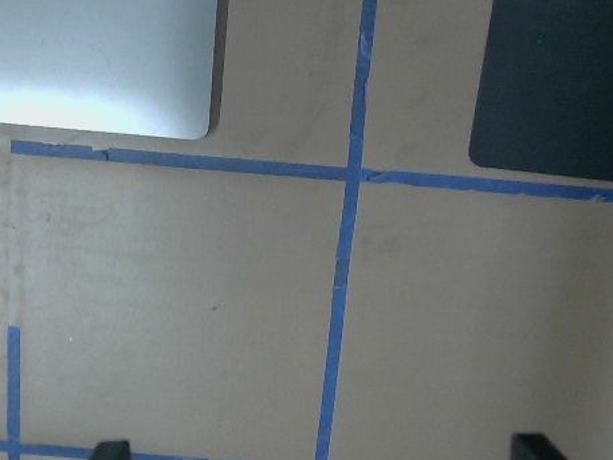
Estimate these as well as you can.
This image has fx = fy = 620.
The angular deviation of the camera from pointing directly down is 12 deg.
